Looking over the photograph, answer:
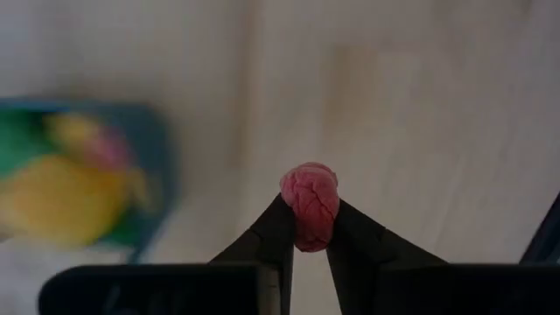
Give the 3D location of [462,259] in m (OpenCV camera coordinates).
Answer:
(0.131, 0.072, 0.203)

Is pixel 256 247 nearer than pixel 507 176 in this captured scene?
Yes

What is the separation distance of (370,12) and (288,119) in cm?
7.6

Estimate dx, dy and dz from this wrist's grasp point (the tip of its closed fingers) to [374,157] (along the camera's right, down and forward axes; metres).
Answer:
(0.050, -0.021, 0.075)

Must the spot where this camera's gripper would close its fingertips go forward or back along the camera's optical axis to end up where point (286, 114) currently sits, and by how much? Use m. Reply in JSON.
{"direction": "forward", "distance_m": 0.072}

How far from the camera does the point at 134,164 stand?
0.163 meters

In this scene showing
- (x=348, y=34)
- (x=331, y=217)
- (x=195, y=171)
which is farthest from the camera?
(x=195, y=171)

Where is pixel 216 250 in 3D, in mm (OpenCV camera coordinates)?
(-54, 74, 231)

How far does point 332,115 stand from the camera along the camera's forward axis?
0.178 metres

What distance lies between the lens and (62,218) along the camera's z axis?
148 mm

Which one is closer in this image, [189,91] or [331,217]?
[331,217]

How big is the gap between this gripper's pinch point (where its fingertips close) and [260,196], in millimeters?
101

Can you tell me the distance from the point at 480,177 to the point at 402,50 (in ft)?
0.314

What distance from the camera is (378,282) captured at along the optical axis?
0.058 meters

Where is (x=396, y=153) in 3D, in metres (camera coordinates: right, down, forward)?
(0.074, -0.004, 0.181)

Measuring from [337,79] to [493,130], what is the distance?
0.098 metres

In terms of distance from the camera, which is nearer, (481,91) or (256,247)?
(256,247)

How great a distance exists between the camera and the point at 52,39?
0.604ft

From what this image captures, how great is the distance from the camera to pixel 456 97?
16.4 centimetres

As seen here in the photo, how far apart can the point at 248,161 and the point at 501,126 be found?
0.159m

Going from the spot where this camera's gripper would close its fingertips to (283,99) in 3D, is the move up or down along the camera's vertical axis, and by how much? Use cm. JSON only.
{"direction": "up", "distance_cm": 5.7}

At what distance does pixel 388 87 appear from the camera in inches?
6.58

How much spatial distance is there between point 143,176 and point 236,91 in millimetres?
77

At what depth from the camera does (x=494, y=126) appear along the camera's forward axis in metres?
0.167

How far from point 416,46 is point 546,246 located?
0.163 meters

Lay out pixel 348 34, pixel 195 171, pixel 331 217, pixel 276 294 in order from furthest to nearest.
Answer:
1. pixel 195 171
2. pixel 348 34
3. pixel 331 217
4. pixel 276 294

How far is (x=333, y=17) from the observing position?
15.7 centimetres
